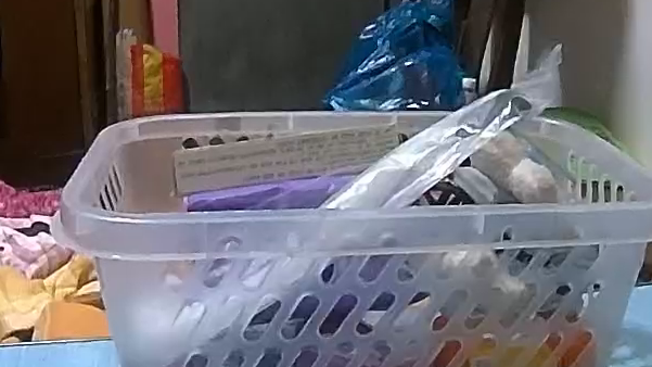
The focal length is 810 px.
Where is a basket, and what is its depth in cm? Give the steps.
Position in the image: (411, 328)
Edges: (102, 285), (633, 285)
Apparent size = 633 − 102 = 531 px
Actual size ≈ 24.2 cm
Depth = focal length × actual size ÷ apparent size = 810 × 24.2 ÷ 531 = 36.9 cm
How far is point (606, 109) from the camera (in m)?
1.527
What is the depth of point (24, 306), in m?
0.956
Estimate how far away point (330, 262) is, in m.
0.329
